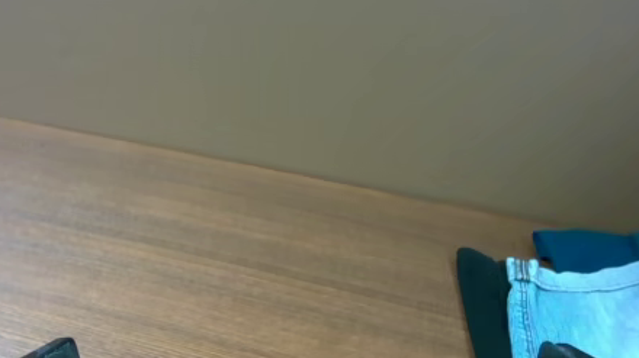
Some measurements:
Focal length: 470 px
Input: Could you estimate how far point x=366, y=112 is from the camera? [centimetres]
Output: 58.6
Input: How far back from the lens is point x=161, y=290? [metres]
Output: 0.390
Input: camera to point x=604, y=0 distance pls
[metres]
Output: 0.488
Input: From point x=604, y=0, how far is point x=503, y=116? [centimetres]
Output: 15.2
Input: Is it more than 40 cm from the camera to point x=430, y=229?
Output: Yes
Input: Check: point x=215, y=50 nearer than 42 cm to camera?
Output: No
